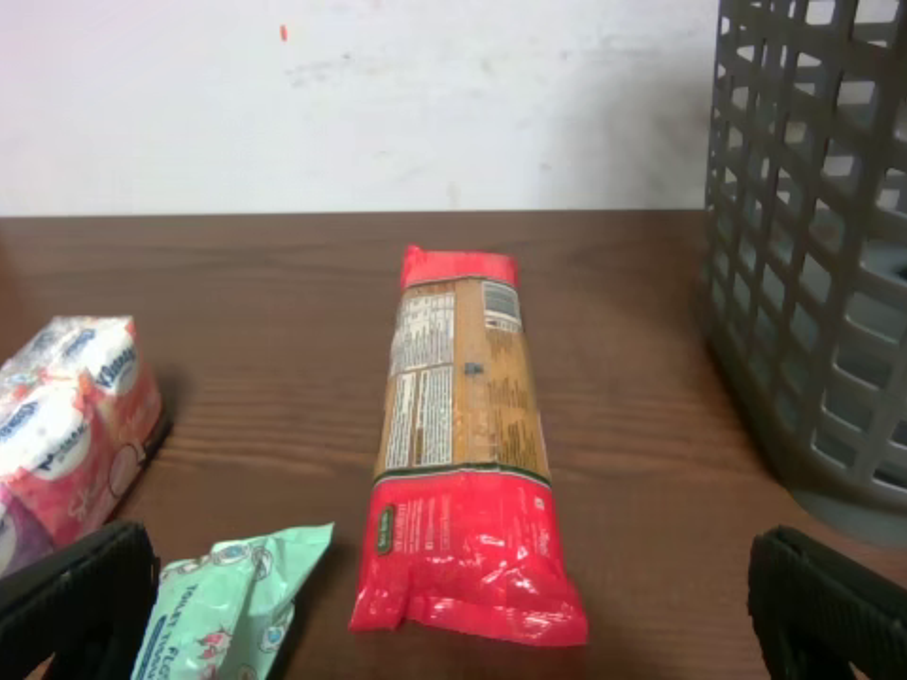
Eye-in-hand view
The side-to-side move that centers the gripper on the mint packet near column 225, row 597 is 0.08 metres to the left.
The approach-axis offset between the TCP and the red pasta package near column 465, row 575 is 0.11 metres.
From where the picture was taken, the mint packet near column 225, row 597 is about 0.22 metres away.
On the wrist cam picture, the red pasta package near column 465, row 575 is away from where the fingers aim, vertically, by 0.12 metres down.
